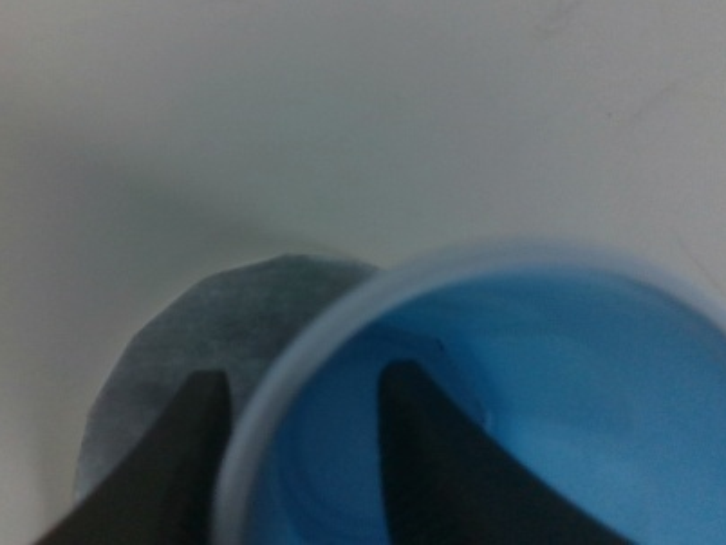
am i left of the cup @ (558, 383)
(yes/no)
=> Yes.
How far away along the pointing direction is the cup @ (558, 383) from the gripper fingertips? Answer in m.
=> 0.049 metres.
